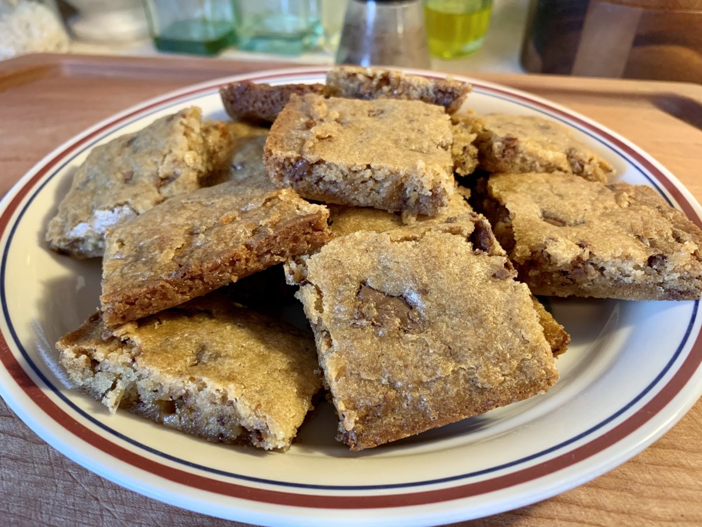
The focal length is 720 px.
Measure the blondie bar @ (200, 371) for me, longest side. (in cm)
~7.4 cm

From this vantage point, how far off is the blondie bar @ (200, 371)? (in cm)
~19.9 cm

